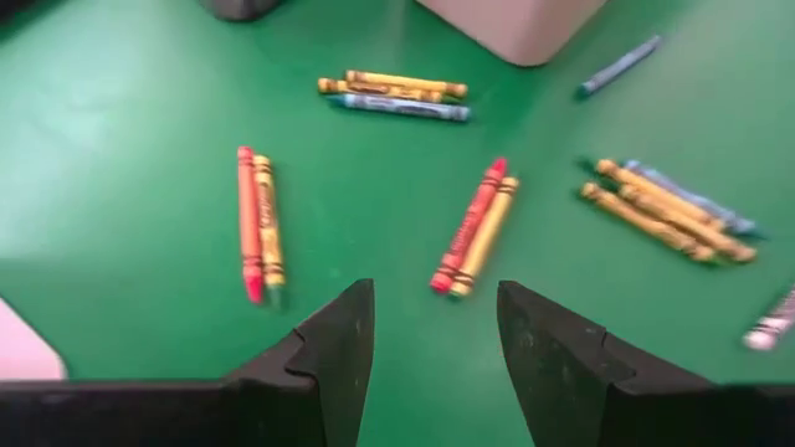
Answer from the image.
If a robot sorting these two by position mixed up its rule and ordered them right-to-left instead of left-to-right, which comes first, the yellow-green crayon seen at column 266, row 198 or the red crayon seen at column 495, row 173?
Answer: the red crayon
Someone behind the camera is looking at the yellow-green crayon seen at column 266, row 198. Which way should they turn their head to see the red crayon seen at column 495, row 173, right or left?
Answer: right
